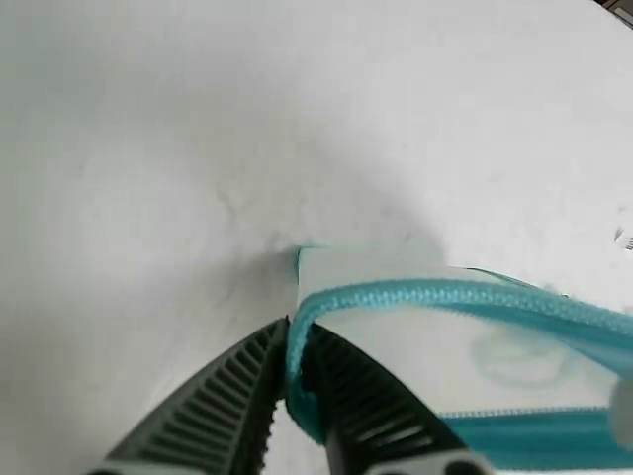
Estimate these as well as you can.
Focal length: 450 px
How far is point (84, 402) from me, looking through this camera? 27.3 centimetres
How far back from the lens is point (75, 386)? 27.3 centimetres
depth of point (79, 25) 28.8 centimetres
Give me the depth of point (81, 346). 27.5 centimetres
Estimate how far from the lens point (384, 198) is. 31.3 centimetres
